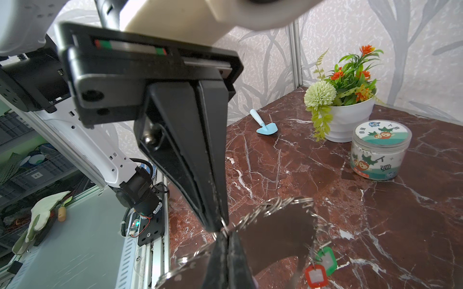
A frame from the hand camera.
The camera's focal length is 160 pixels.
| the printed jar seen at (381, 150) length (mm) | 116 |
